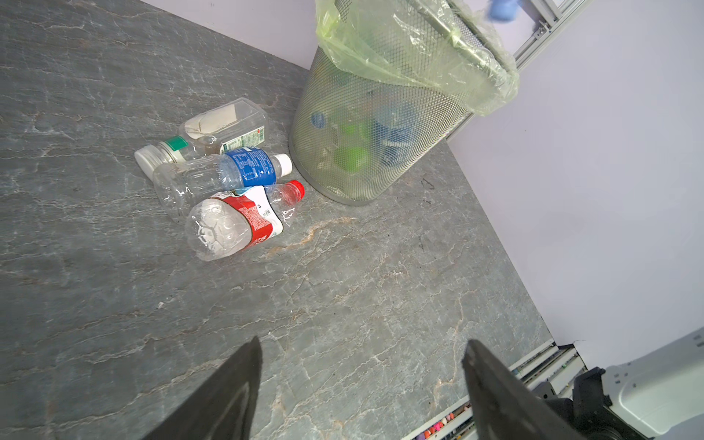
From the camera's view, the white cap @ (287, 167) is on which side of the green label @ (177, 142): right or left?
Right.

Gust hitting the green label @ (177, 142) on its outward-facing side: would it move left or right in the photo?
Right.

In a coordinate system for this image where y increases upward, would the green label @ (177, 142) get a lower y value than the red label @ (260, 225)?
No.

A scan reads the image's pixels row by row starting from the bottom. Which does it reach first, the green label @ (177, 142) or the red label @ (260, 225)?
The red label.

